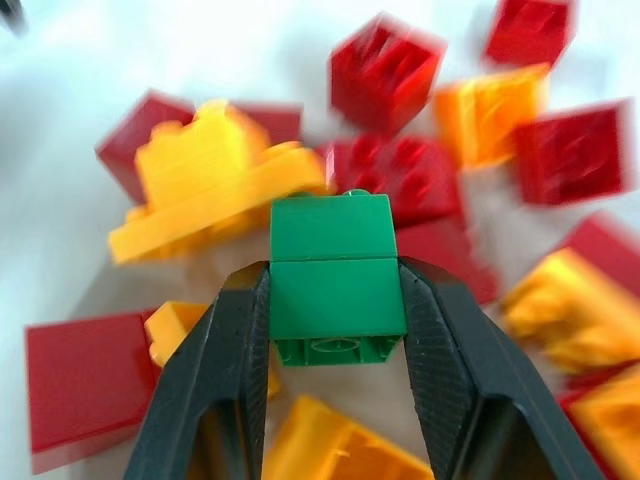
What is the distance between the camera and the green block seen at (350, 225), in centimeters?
Depth: 9.6 centimeters.
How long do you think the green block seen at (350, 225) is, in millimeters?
About 30 millimeters, I think.
